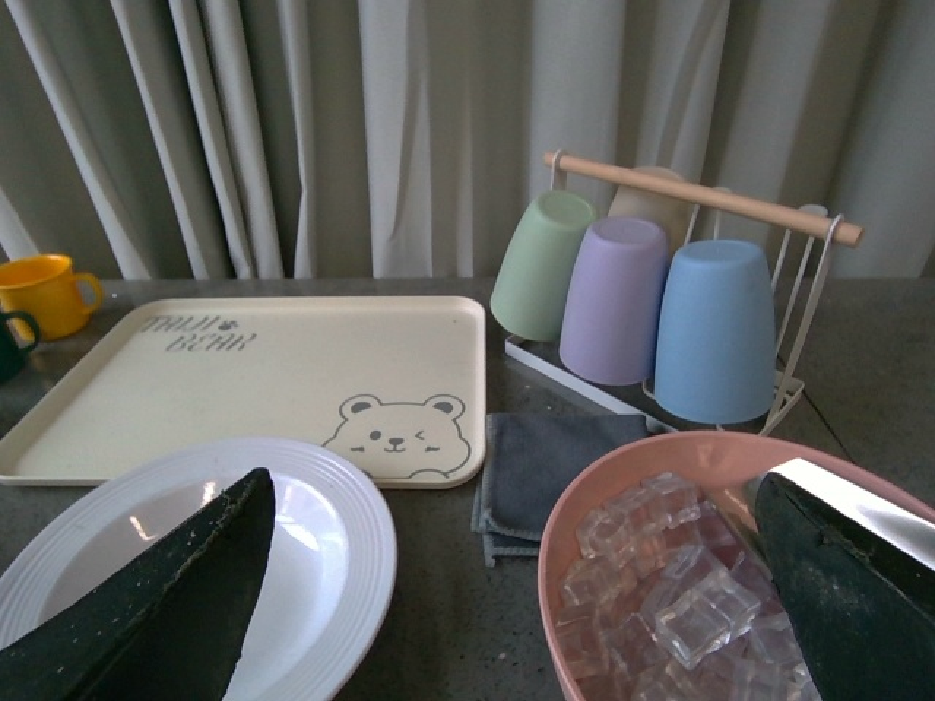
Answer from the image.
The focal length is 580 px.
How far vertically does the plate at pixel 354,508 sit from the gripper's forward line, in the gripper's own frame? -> Down 18.8cm.
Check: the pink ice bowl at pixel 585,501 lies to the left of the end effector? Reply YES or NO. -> NO.
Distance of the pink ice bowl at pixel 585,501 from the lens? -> 29.1cm.
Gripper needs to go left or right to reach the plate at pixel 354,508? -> Left.
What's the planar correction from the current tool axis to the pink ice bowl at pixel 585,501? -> Right 5.0cm / down 13.8cm.
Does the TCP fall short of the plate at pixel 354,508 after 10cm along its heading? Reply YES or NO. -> YES.
